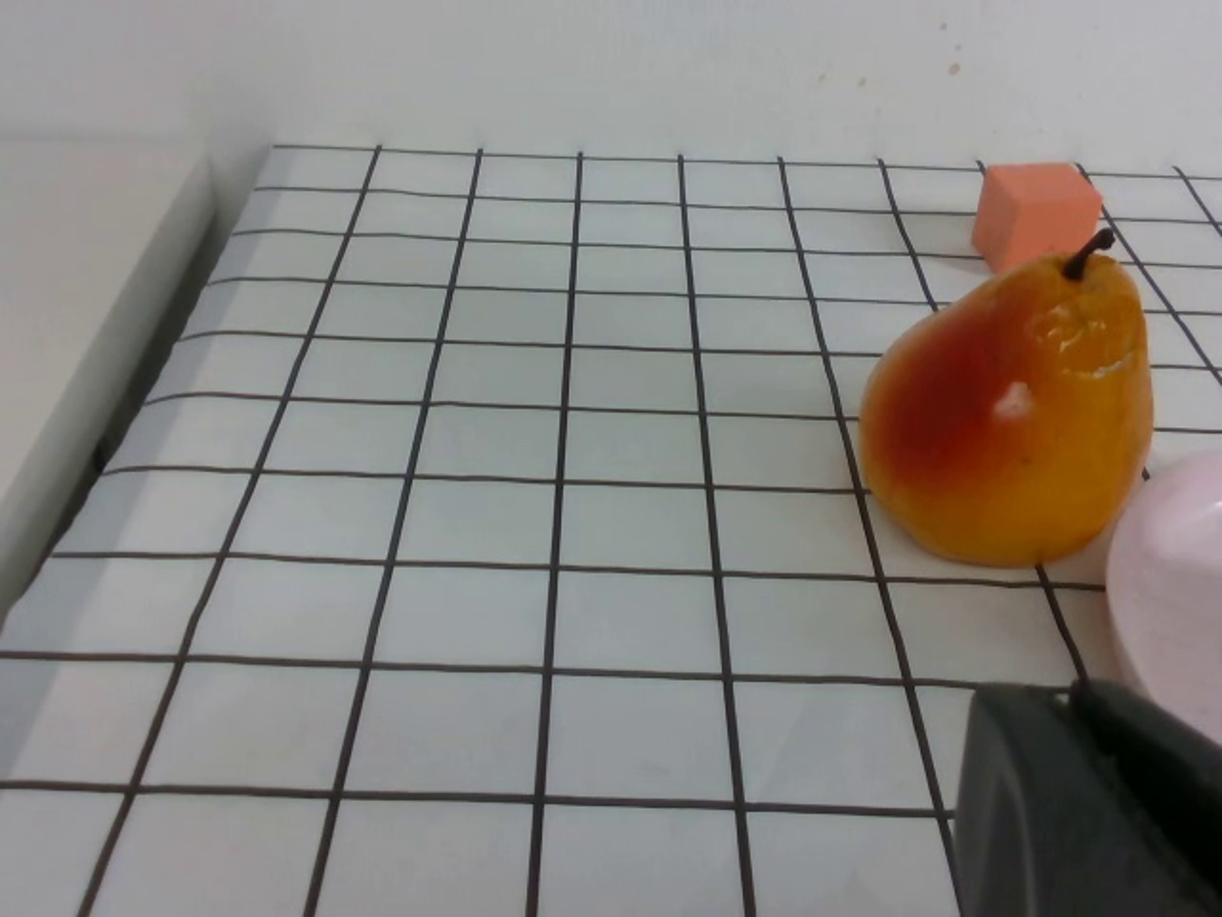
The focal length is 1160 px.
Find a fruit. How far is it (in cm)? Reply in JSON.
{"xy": [1007, 430], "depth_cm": 35.9}
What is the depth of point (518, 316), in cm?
52.0
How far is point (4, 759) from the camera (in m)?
0.331
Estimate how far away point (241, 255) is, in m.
0.550
